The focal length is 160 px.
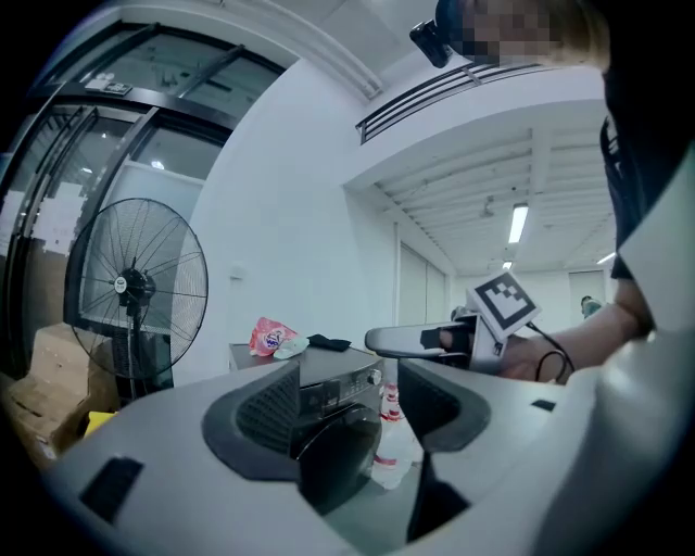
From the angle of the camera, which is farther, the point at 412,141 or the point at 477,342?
the point at 412,141

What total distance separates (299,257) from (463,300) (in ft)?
17.957

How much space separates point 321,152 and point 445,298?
5198 mm

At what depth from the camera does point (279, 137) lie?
1203 millimetres

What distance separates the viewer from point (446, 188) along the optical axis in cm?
187.1

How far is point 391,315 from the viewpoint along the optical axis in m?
2.271

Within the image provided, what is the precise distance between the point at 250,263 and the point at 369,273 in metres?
1.333

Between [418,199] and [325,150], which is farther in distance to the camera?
[418,199]

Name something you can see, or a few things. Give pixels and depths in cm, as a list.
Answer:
- washing machine (330, 407): 46.0 cm

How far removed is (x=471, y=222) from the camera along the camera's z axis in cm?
250.1

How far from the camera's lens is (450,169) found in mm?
1559

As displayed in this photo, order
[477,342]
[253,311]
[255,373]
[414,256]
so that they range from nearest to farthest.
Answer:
1. [255,373]
2. [477,342]
3. [253,311]
4. [414,256]

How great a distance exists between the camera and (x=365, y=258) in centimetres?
195.0

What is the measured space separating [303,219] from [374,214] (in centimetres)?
115.4

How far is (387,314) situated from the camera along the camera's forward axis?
2.189 metres

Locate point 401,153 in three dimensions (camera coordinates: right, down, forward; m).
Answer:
(0.479, -1.159, 1.276)

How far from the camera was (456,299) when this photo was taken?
486.8 cm

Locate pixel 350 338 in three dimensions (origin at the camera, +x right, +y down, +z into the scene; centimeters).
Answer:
(0.3, 64.2, 166.2)
